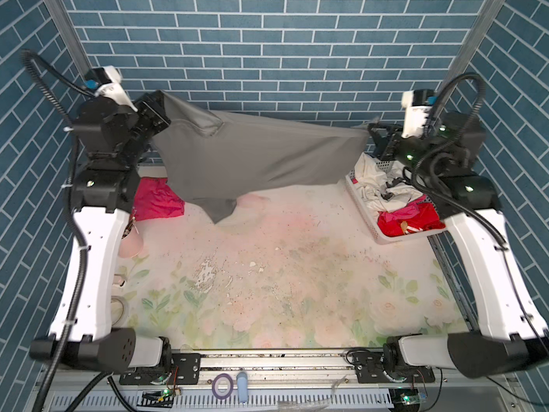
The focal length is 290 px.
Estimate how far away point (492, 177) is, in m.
0.81
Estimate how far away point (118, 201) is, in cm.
43.1
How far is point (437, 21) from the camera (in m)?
0.84
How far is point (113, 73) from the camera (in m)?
0.51
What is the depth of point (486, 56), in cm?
83.4
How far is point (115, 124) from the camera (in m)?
0.43
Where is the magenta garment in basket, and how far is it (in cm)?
(398, 214), 101.0 cm
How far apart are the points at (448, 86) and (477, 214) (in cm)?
21.8
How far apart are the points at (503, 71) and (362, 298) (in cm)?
75.0
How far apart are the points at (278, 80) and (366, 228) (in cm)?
60.7
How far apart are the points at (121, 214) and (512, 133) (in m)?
0.94
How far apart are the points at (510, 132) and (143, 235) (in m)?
1.14
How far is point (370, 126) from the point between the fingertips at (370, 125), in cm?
0.8
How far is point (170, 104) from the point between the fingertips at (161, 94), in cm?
2.8
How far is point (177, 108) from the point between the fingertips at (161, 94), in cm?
4.3
